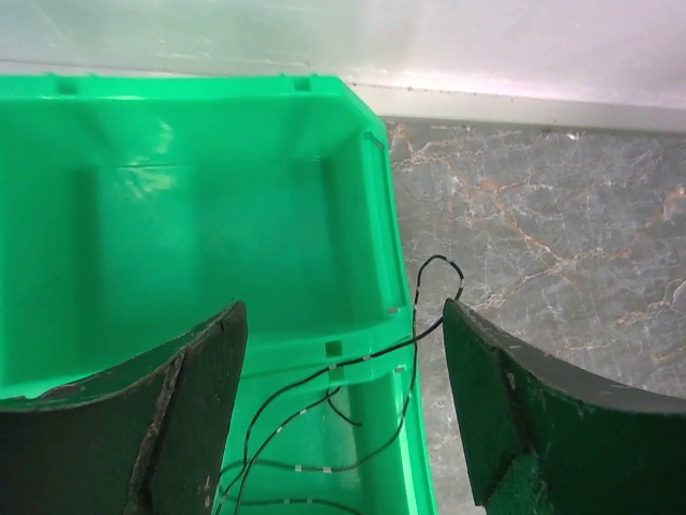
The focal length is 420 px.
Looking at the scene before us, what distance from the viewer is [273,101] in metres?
0.20

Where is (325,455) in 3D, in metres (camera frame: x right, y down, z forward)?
(-0.014, 0.112, 0.239)

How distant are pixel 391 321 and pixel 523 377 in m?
0.12

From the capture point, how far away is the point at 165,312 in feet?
0.75

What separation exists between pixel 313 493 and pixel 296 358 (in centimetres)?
11.6

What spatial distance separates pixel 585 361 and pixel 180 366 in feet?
0.96

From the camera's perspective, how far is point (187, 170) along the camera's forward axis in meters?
0.24

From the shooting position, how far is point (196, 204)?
0.24 metres

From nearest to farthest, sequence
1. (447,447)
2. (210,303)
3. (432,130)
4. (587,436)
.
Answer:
(587,436), (210,303), (447,447), (432,130)

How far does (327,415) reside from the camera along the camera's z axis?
0.794 feet

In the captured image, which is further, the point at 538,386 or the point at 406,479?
the point at 406,479

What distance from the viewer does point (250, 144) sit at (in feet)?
0.76

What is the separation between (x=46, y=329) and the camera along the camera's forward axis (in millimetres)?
183

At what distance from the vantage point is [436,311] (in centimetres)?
27.0

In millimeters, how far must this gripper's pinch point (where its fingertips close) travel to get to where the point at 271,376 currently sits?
42

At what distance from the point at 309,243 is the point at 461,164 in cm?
12.0

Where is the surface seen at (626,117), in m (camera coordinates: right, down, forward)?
(0.221, -0.113, 0.332)

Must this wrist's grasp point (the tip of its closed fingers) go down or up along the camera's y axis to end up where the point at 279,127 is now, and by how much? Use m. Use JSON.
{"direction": "up", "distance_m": 0.088}

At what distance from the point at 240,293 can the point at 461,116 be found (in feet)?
0.63

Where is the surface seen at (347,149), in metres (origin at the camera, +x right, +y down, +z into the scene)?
(-0.001, -0.061, 0.236)

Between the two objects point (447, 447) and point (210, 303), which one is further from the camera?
point (447, 447)

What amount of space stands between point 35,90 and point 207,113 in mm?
65

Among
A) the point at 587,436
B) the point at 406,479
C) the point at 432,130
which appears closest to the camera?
the point at 587,436

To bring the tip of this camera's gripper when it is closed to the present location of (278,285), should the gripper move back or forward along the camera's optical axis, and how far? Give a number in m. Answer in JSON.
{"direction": "forward", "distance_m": 0.095}

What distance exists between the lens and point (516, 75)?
288mm

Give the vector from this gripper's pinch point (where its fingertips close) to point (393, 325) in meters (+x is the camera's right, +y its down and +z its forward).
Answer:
(0.023, 0.012, 0.051)
